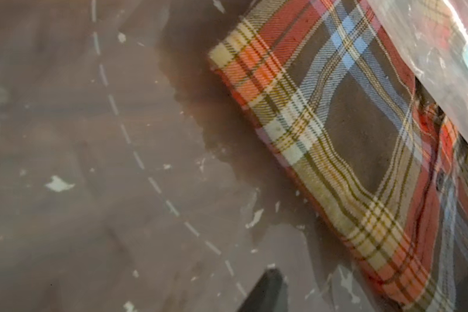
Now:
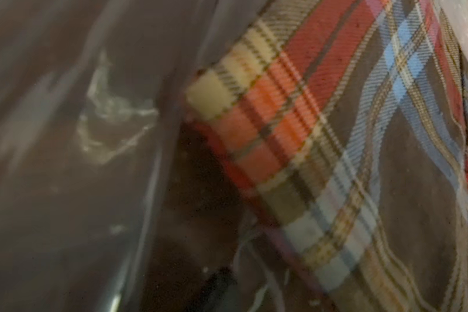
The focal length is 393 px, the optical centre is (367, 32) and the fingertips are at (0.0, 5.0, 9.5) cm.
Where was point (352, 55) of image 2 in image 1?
[303, 37]
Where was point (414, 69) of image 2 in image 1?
[360, 48]
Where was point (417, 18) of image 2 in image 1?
[359, 14]
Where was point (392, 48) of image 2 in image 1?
[338, 34]
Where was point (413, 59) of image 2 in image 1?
[358, 41]
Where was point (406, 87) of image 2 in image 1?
[354, 60]
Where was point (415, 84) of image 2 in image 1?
[361, 57]
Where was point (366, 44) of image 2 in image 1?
[314, 31]
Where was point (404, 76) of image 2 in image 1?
[352, 52]
